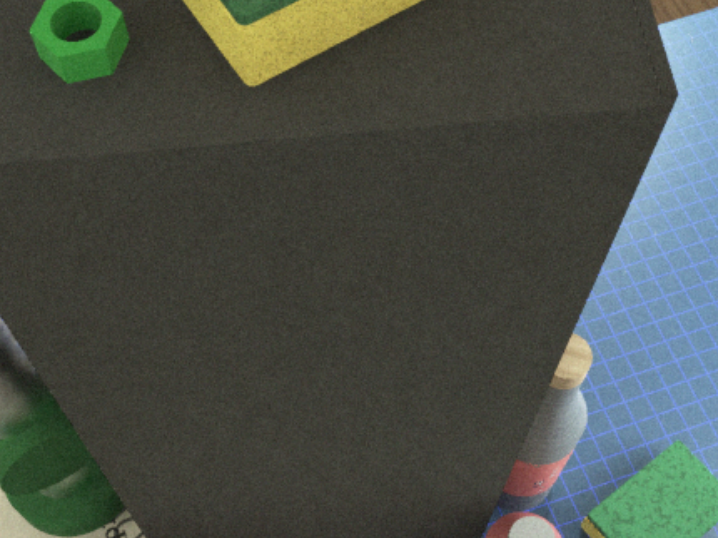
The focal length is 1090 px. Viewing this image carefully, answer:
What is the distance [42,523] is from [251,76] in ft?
1.827

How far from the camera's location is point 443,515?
0.754 metres

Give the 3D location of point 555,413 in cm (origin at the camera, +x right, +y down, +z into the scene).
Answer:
(12.2, 9.0, 68.6)

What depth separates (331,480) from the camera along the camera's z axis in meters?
0.656

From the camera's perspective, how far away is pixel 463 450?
629 mm

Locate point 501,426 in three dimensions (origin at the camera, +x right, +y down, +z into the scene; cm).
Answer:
(7.8, 8.6, 59.9)

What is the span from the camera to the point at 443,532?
79.5 cm

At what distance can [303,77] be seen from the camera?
0.345 metres

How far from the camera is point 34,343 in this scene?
1.458 ft

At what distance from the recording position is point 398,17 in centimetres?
35.7

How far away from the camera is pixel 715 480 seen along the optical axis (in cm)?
81.8

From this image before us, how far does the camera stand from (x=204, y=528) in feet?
2.377

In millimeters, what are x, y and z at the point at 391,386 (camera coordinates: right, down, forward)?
(16, 57, 529)
